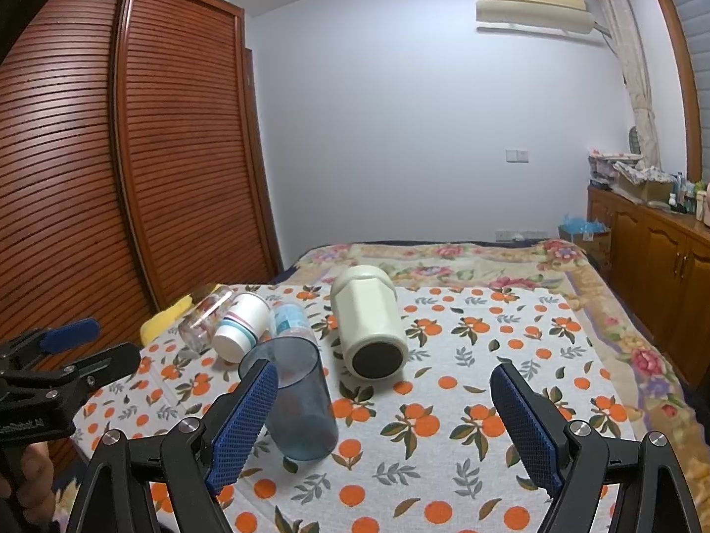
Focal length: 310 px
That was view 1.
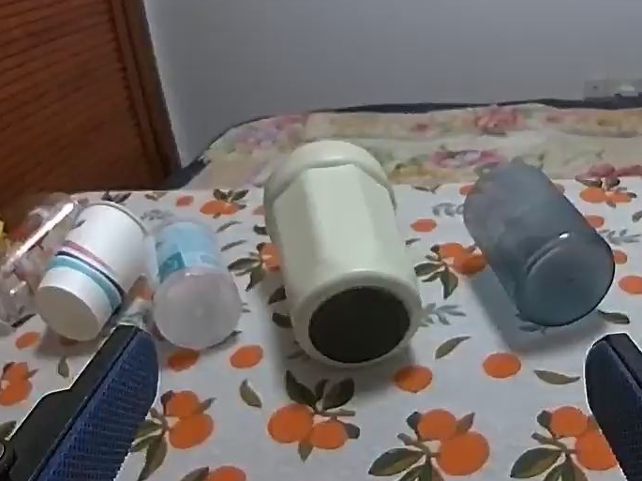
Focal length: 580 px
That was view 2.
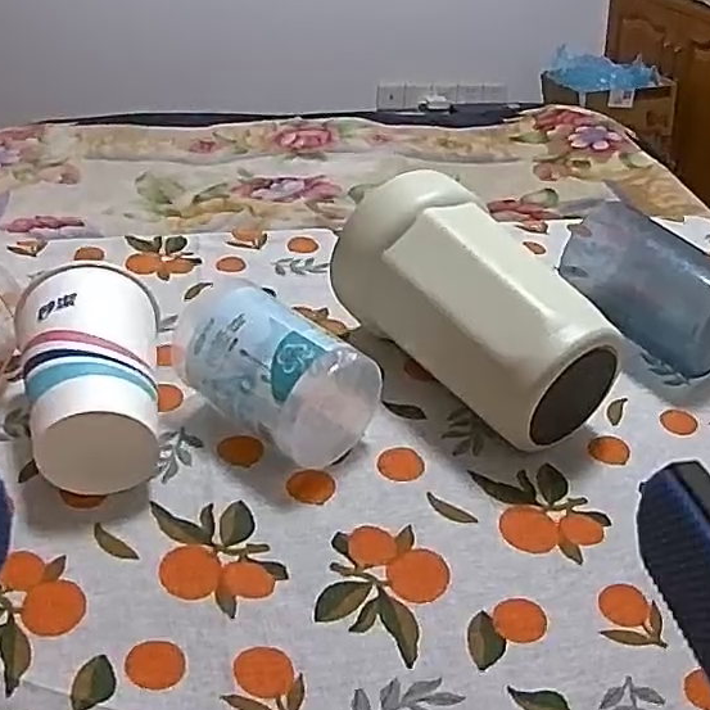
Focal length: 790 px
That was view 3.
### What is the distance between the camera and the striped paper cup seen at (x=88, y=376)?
292 millimetres

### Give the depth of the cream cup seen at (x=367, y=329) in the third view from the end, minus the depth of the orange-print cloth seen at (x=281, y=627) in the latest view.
48 millimetres

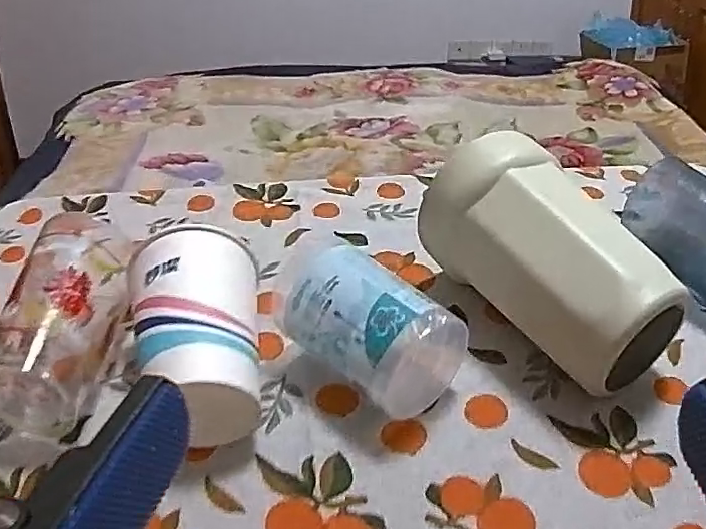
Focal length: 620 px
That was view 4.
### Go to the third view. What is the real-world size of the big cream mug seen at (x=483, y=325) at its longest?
148 millimetres

